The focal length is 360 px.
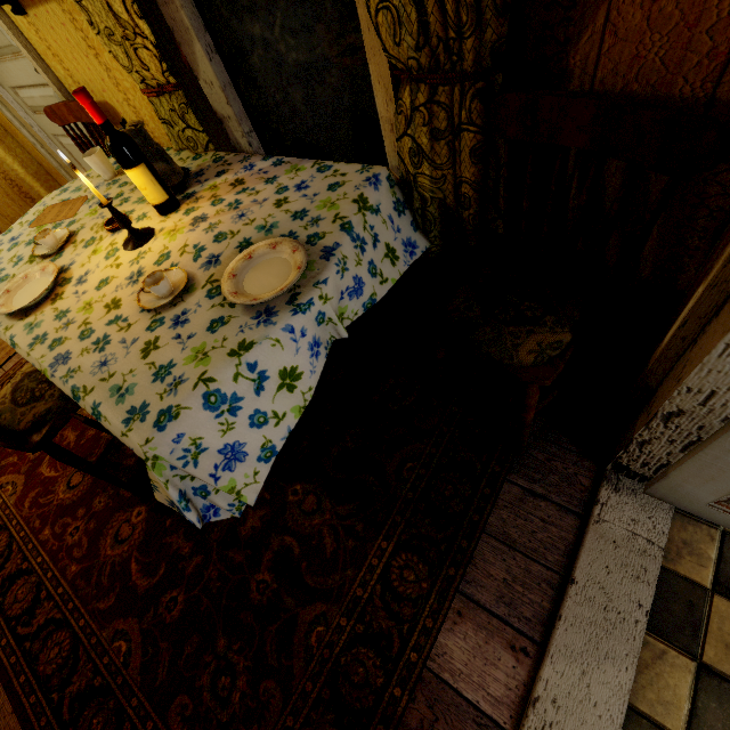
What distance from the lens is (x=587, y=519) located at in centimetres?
135

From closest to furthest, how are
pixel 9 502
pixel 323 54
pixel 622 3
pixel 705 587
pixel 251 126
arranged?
1. pixel 622 3
2. pixel 705 587
3. pixel 323 54
4. pixel 251 126
5. pixel 9 502

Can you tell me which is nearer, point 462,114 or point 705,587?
point 462,114

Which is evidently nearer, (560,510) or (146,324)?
(146,324)

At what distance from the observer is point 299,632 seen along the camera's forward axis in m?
1.38

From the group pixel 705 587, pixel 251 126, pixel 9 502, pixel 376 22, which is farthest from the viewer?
pixel 9 502

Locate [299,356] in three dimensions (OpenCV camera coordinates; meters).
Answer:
(-0.20, -0.03, 1.13)

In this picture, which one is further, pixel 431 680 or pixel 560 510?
pixel 560 510

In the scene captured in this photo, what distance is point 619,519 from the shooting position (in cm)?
130

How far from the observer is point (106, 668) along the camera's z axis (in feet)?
4.87

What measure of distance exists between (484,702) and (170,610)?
1.26 m

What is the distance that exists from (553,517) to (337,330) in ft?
3.54

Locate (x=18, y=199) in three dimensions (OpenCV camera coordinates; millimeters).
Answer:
(-3727, -1787, 3930)

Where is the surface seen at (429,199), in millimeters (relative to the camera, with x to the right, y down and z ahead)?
(243, -627, 1378)

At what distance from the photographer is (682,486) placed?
116cm

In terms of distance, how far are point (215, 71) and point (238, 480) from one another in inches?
71.0

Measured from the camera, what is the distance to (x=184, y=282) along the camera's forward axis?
1.27 meters

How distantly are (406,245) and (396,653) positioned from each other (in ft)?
4.95

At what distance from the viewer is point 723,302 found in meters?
0.80

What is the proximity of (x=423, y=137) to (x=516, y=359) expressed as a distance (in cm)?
78

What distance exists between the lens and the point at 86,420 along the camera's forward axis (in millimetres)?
1909

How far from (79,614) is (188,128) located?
2.35 meters

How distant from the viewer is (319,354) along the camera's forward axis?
3.98ft
